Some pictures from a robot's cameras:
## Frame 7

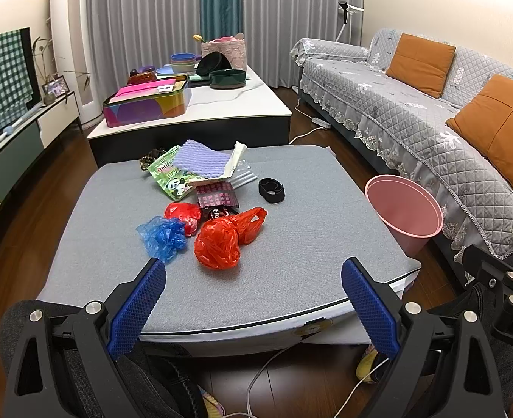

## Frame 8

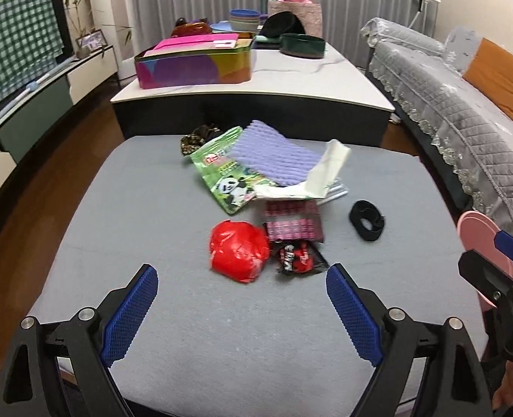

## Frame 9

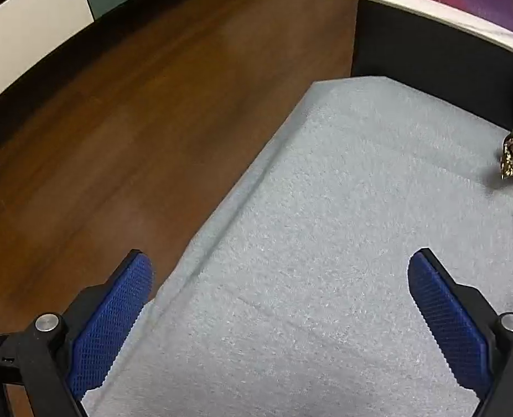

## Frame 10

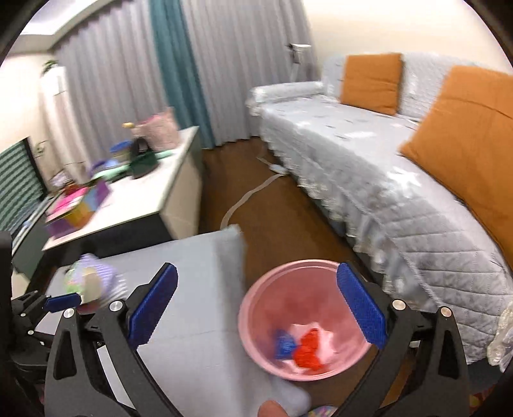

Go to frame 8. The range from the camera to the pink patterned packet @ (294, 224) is 28 cm.
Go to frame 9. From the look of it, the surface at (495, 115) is 29 cm from the camera.
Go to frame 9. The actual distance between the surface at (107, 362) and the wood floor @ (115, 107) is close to 91 cm.
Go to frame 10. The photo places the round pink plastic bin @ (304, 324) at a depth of 50 cm.
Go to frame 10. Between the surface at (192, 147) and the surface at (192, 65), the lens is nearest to the surface at (192, 147).
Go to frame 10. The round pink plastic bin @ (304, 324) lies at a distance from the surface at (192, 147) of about 96 cm.
